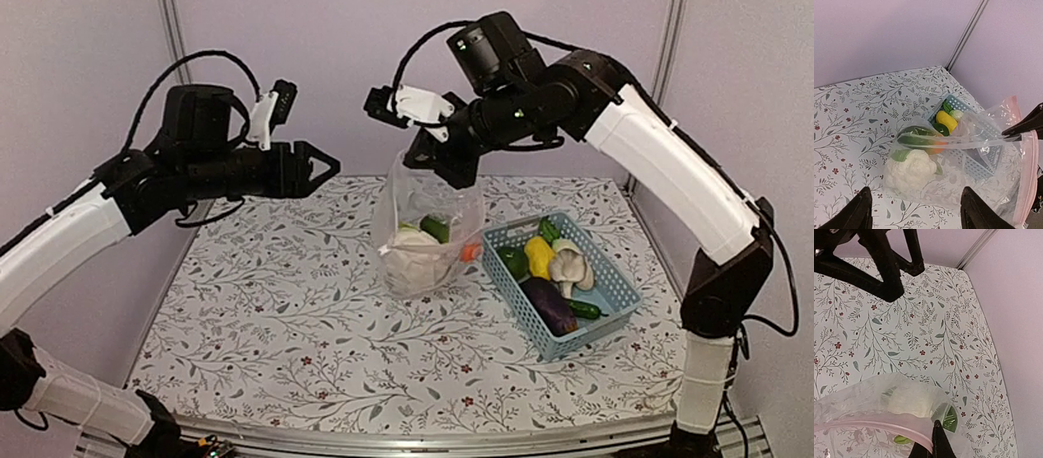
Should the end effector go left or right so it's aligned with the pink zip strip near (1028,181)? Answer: right
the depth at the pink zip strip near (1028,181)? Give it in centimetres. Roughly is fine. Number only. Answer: 12
